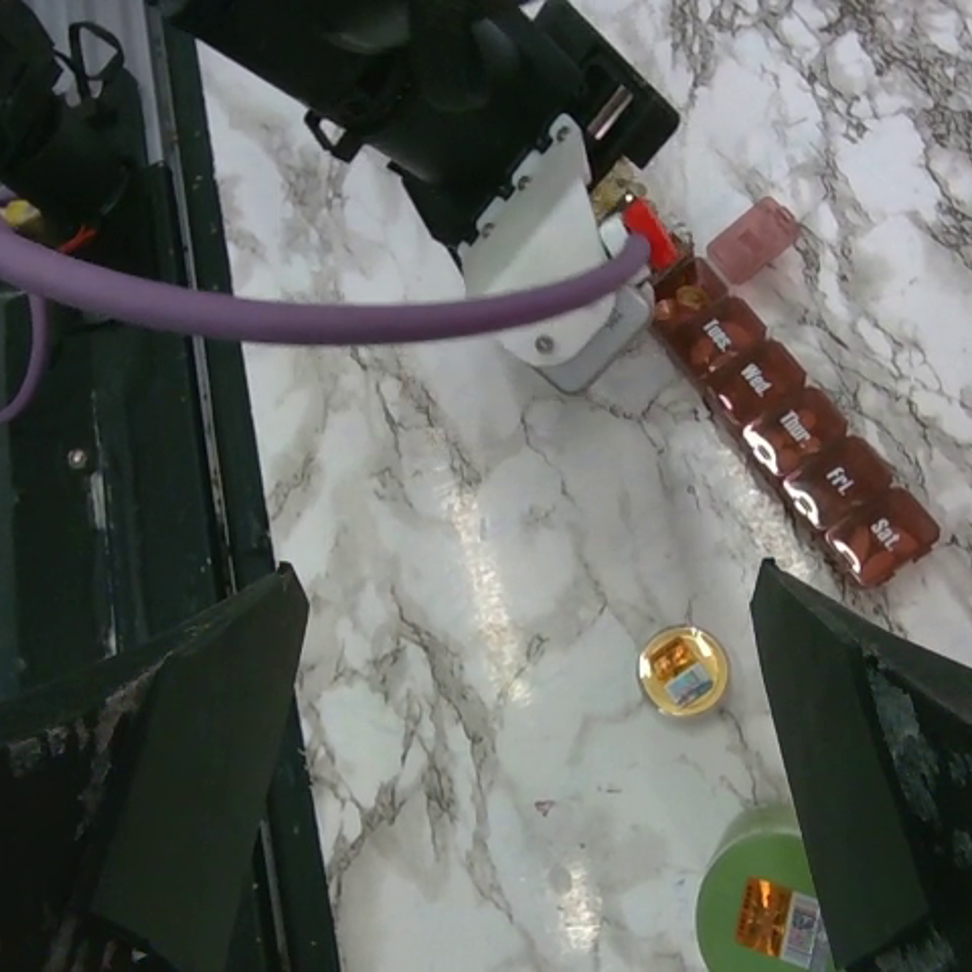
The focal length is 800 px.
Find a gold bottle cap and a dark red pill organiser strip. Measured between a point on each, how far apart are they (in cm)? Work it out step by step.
Gold bottle cap: at (681, 663), depth ~ 33.3 cm
Dark red pill organiser strip: at (792, 436), depth ~ 34.1 cm
Offset across the image ~ 10.7 cm
Depth offset = 34.1 - 33.3 = 0.8 cm
Total distance = sqrt(offset across the image**2 + depth offset**2) = sqrt(10.7**2 + 0.8**2) = 10.7 cm
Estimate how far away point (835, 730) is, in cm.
10.7
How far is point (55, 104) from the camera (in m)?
0.456
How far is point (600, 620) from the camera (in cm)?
36.2
